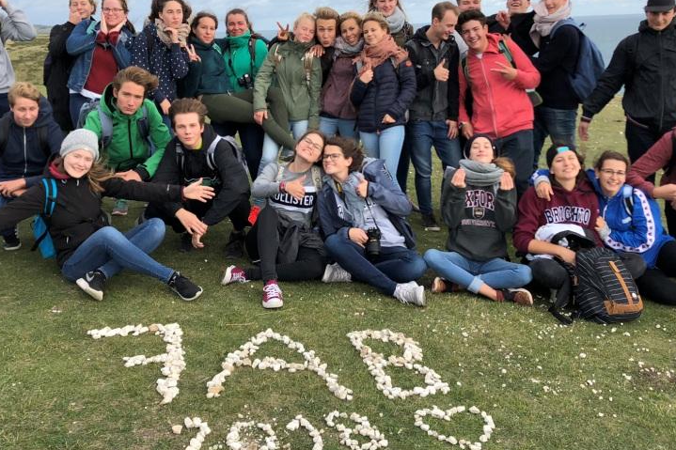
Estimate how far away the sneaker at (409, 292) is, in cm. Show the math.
Edge pixels: (393, 294), (425, 294)
Actual span across the line of sight ≈ 17.6 cm
Span in pixels = 425 − 393 = 32 px
Focal length ≈ 780 px
Depth = focal length × actual span ÷ span in pixels = 780 × 17.6 ÷ 32 = 429.0 cm
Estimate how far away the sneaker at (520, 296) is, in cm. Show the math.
Edge pixels: (505, 297), (532, 297)
Actual span across the line of sight ≈ 14.2 cm
Span in pixels = 532 − 505 = 27 px
Depth = focal length × actual span ÷ span in pixels = 780 × 14.2 ÷ 27 = 410.2 cm
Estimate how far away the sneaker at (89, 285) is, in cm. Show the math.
Edge pixels: (75, 283), (106, 283)
Actual span across the line of sight ≈ 16.8 cm
Span in pixels = 106 − 75 = 31 px
Depth = focal length × actual span ÷ span in pixels = 780 × 16.8 ÷ 31 = 422.7 cm
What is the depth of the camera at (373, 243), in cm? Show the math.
Edge pixels: (373, 227), (373, 256)
Actual span across the line of sight ≈ 16.3 cm
Span in pixels = 256 − 227 = 29 px
Depth = focal length × actual span ÷ span in pixels = 780 × 16.3 ÷ 29 = 438.4 cm
